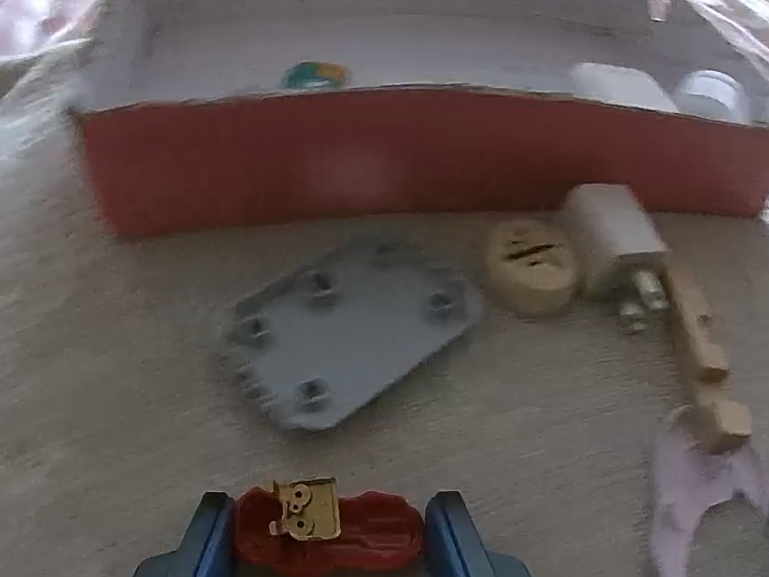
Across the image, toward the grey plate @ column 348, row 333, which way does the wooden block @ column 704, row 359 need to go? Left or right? Left.
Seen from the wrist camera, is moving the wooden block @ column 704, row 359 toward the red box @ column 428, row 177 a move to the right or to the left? Left.
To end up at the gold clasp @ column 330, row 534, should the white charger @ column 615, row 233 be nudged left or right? Left.
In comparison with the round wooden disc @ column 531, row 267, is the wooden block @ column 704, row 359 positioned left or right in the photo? Right.
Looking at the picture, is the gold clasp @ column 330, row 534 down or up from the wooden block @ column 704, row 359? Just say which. Down.
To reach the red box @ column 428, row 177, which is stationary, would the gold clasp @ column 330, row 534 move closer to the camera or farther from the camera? Farther.
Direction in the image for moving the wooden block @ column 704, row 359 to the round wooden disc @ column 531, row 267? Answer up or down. Up.
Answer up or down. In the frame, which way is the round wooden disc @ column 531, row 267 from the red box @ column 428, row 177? Down.
